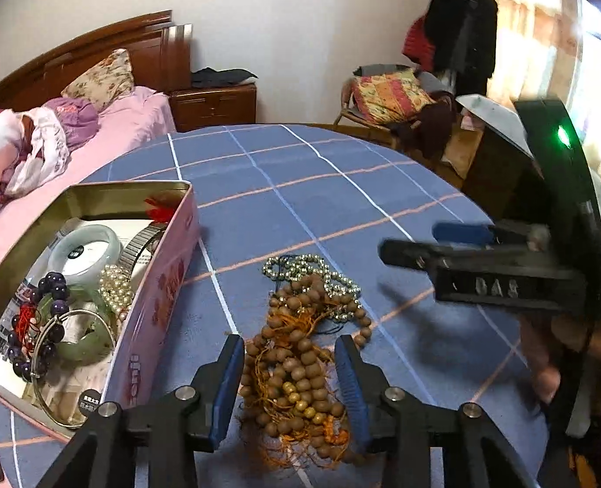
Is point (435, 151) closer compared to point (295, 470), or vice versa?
point (295, 470)

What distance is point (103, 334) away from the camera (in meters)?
0.130

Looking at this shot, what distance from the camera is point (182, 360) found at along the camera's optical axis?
5.57 inches

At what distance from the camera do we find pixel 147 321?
0.405ft

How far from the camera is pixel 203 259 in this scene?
0.205 m

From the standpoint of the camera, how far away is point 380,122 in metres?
1.263

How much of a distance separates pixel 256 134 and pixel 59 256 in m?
0.321

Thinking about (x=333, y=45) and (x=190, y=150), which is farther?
(x=333, y=45)

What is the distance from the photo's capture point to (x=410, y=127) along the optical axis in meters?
1.161

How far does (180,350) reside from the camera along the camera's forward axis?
147mm

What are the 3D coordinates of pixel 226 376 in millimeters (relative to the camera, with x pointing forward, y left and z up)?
(81, 25, -45)

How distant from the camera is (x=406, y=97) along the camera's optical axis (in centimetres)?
123.1

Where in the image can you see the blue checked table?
(329, 190)

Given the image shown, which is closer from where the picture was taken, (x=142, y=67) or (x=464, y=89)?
(x=142, y=67)

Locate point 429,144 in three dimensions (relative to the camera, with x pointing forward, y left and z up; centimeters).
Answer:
(118.1, -64.4, 51.2)

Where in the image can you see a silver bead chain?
(312, 269)

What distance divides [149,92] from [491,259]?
1.832 metres

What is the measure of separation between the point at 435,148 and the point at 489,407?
1353 millimetres

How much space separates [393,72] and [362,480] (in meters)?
1.800
